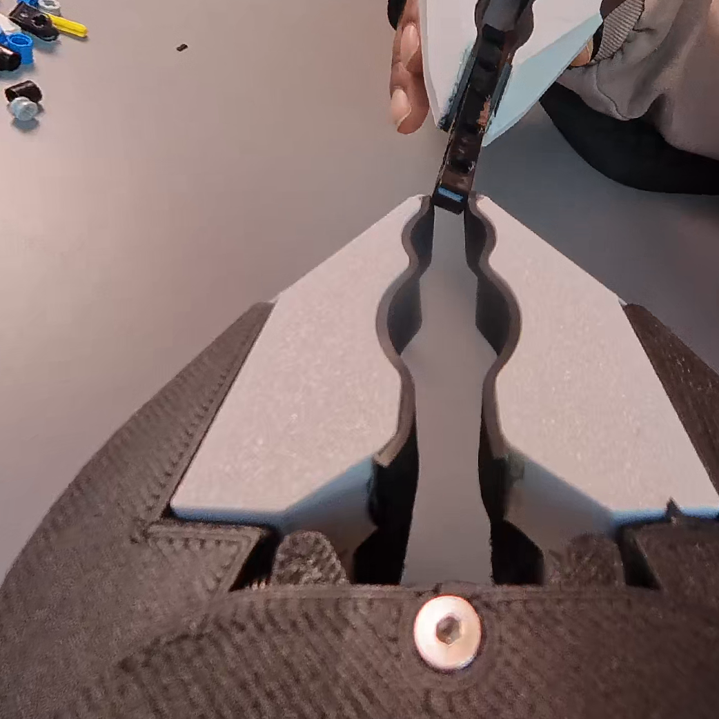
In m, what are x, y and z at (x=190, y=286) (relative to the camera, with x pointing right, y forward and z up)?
(-0.053, 0.190, 0.026)

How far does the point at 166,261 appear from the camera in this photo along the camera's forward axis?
0.629 feet

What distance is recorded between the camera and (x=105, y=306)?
17.8cm

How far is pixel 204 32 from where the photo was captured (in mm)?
255

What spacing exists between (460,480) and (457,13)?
0.15 metres

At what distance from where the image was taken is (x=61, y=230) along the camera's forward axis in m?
0.18

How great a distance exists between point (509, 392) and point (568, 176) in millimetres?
268

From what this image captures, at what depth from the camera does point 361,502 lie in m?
0.07

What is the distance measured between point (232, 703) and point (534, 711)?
25mm

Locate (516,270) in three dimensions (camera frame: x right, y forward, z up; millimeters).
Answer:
(29, 99, 17)

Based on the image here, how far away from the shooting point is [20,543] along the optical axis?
14.7 centimetres

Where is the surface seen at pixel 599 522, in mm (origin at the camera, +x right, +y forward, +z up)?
(28, 65, -18)

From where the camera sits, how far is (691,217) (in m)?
0.33

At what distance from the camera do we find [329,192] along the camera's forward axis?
231mm

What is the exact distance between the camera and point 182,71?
0.780 ft
